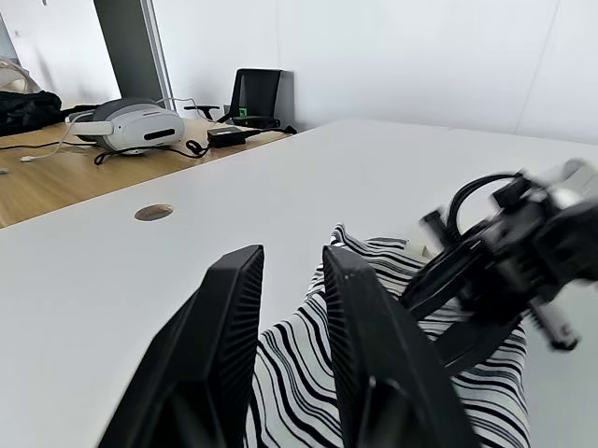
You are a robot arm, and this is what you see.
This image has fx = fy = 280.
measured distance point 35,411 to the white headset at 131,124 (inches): 23.3
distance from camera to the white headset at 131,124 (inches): 24.0
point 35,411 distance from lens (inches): 7.0
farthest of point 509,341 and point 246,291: point 509,341
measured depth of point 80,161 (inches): 25.1
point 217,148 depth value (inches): 28.6
